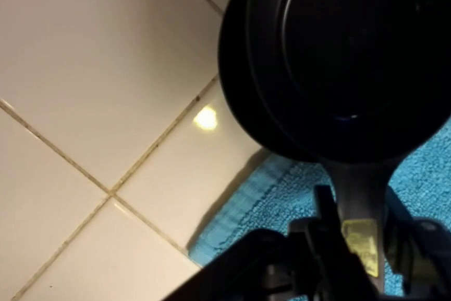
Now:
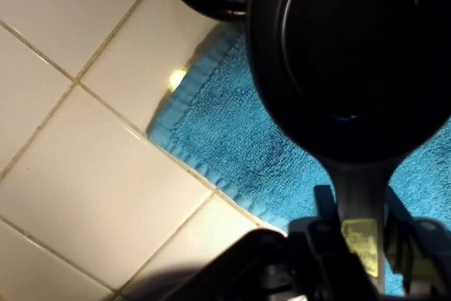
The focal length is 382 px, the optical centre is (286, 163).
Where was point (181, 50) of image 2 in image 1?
[232, 159]
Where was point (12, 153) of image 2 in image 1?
[34, 270]
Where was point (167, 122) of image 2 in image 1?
[212, 240]
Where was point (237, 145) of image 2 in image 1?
hidden
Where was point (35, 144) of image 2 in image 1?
[60, 260]
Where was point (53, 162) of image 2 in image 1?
[79, 279]
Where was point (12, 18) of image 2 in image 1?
[45, 126]
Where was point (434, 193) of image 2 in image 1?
out of view
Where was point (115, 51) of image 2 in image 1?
[158, 163]
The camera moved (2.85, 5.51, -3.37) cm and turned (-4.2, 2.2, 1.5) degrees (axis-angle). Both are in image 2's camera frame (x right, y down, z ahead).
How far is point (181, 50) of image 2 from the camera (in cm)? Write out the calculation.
In image 1: (232, 159)
Lens distortion: small
With the camera's turn undone = (232, 159) rotated by (4.2, -2.2, -1.5) degrees = (216, 132)
Shift in y = 132 - 50 = 82 px
Pixels from centre = 132 - 163 = -31 px
Depth = (focal length · move down - pixels from centre · move ahead) / shift = (382 · 5.51 - (-31) · (-3.37)) / 82 = (2104.82 - 104.47) / 82 = 2000.35 / 82 = 24.4 cm
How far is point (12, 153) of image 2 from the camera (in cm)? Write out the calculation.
In image 1: (34, 270)
Lens distortion: small
With the camera's turn undone = (34, 270) rotated by (4.2, -2.2, -1.5) degrees = (20, 249)
Shift in y = 249 - 153 = 96 px
Pixels from centre = 249 - 163 = 86 px
Depth = (focal length · move down - pixels from centre · move ahead) / shift = (382 · 5.51 - 86 · (-3.37)) / 96 = (2104.82 - (-289.82)) / 96 = 2394.64 / 96 = 24.9 cm
